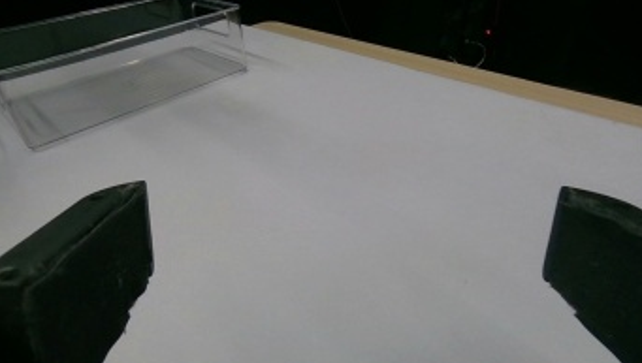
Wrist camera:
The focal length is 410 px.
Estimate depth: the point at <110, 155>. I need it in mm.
360mm

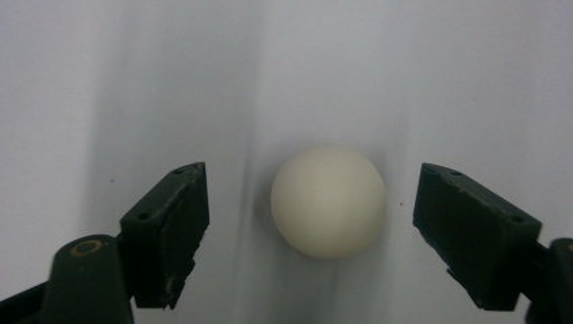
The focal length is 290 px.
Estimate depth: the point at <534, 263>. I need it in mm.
61mm

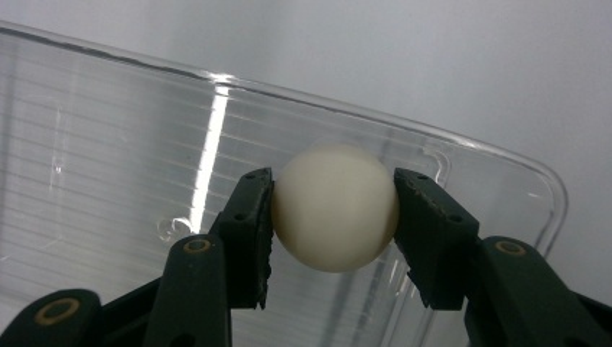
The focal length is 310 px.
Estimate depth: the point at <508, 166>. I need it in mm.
156mm

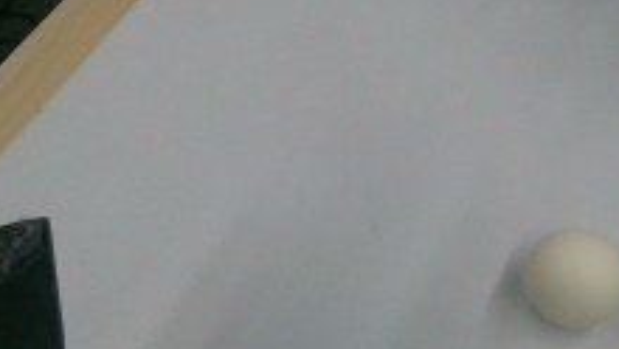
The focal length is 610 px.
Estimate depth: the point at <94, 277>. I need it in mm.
333mm

